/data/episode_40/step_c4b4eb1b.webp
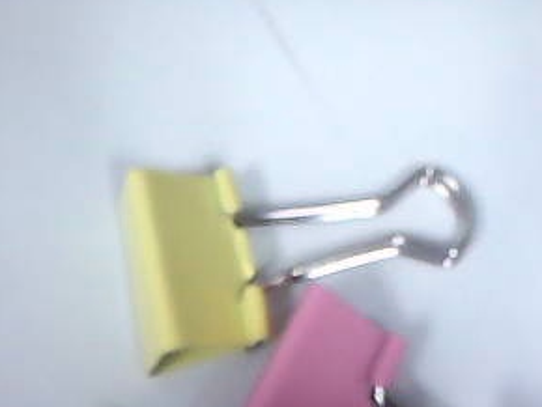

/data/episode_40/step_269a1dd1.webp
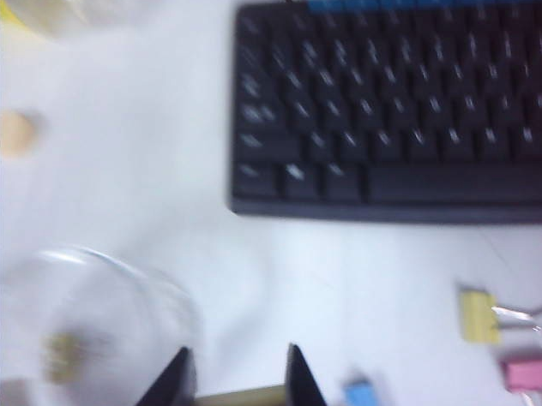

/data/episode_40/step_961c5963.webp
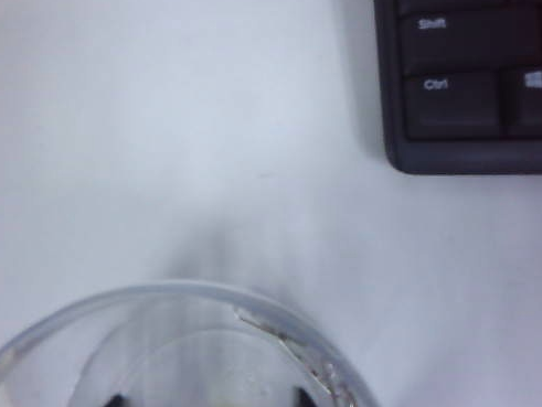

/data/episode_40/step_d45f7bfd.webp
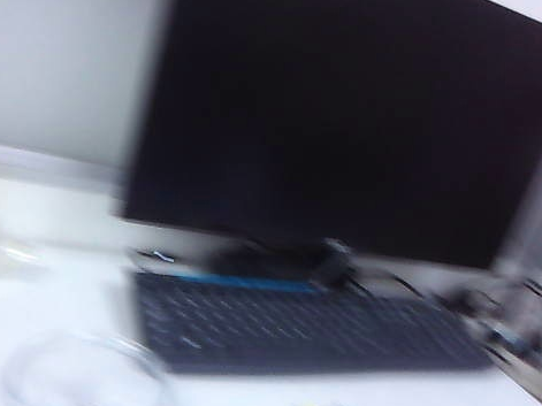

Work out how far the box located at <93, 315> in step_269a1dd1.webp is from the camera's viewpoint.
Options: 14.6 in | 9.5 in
9.5 in
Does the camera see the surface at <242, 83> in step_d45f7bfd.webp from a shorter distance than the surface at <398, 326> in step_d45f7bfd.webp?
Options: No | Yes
Yes
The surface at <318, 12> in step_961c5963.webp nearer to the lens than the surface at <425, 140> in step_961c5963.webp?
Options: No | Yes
No
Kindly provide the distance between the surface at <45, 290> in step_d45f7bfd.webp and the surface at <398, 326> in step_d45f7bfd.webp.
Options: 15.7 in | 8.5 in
15.7 in
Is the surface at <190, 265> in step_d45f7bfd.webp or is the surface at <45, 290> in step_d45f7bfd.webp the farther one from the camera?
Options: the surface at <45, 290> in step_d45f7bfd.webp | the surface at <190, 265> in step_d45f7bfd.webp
the surface at <190, 265> in step_d45f7bfd.webp
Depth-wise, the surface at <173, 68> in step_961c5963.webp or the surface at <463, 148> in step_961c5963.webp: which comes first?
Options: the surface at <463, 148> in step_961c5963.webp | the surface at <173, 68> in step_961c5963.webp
the surface at <463, 148> in step_961c5963.webp
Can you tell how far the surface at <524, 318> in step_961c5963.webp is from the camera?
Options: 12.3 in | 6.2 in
6.2 in
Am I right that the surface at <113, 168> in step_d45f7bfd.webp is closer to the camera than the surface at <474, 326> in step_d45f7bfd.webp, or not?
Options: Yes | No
Yes
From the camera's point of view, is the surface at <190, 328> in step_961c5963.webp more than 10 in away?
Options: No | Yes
No
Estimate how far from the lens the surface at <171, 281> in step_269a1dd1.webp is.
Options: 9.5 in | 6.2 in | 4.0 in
9.5 in
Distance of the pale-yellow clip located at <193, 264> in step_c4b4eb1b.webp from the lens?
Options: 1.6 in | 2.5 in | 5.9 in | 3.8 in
3.8 in
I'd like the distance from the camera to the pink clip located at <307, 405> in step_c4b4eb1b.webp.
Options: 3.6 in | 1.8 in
3.6 in
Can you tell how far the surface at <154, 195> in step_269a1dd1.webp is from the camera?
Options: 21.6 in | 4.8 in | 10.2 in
10.2 in
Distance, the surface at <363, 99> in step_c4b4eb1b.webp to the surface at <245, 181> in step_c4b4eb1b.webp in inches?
0.8 in.
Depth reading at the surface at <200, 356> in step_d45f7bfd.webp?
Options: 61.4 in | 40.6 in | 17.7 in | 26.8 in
17.7 in
